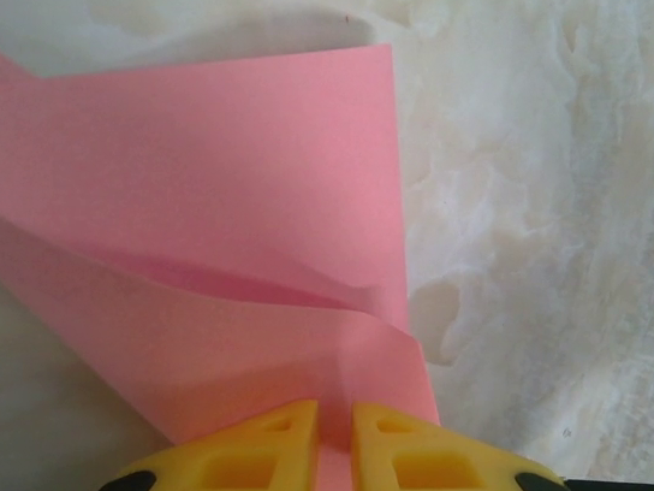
Query: How much deeper does the spot at <628, 401> sit in the image than the spot at <30, 87>?
(1) 19 inches (2) 10 inches
Result: 2
Query: How much deeper does the spot at <463, 247> sit in the image than the spot at <154, 74>? Roughly is fine.
Result: 3 inches.
Query: How much deeper does the spot at <581, 256> sit in the image than the spot at <357, 418>?
(1) 2 inches (2) 5 inches
Result: 2
Query: What distance separates the spot at <247, 436> from the camera?
(1) 3 inches (2) 5 inches (3) 10 inches (4) 2 inches
Result: 1
Query: What's the straight distance from the spot at <628, 401> over to the spot at <463, 247>?
(1) 16 inches (2) 23 inches (3) 7 inches (4) 10 inches
Result: 4
